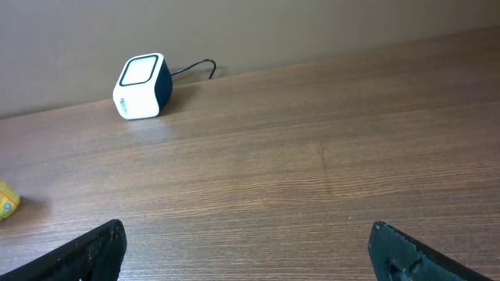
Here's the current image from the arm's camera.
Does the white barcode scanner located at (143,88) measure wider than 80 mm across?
Yes
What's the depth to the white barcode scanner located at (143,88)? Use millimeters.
Around 467 mm
